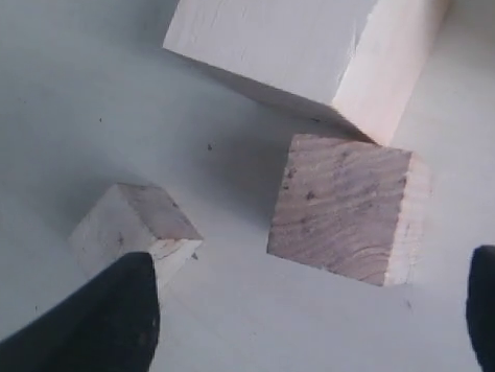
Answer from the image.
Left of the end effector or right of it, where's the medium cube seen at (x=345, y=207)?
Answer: right
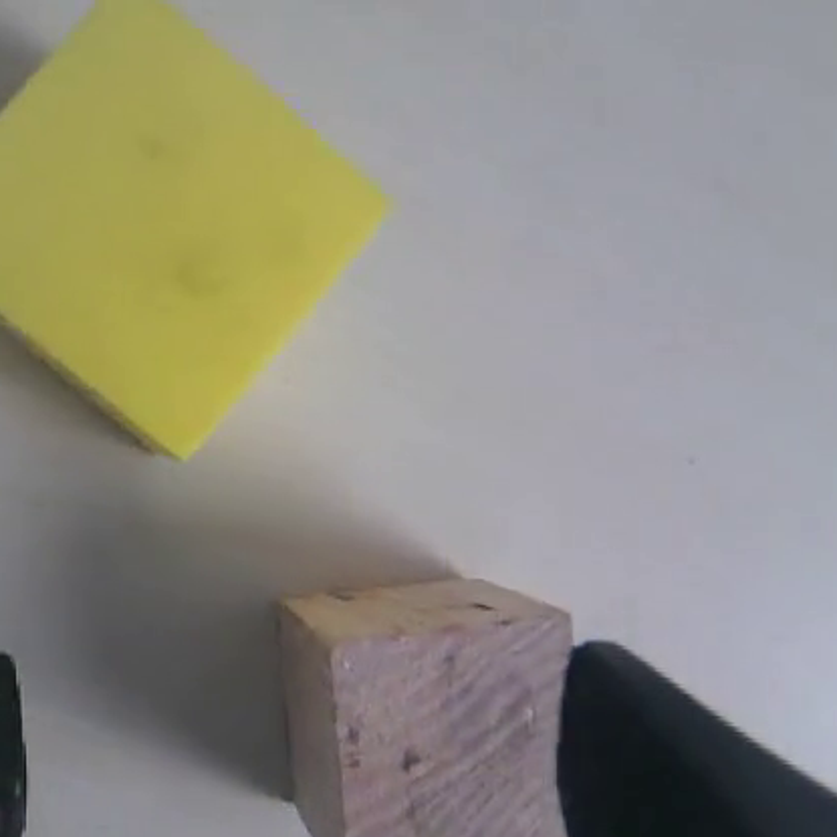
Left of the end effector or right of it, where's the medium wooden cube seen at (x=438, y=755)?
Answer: right
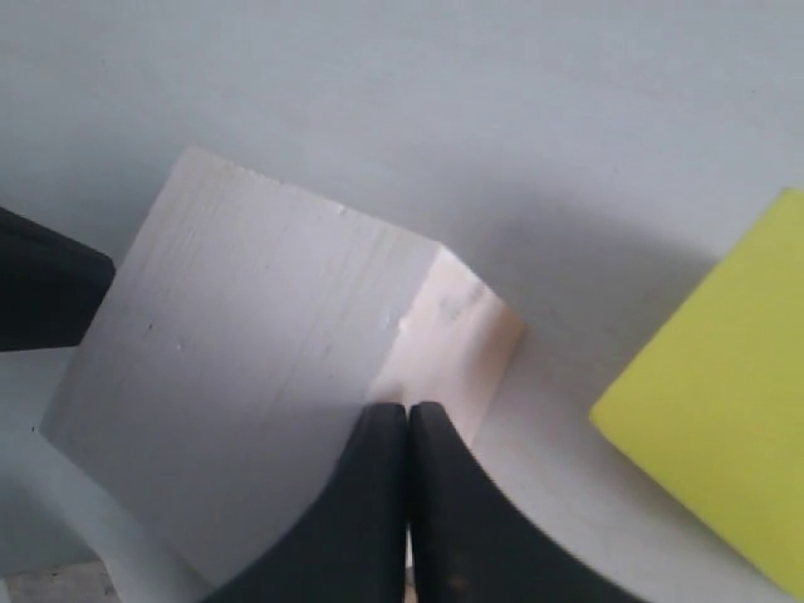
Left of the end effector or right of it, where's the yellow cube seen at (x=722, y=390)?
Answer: right
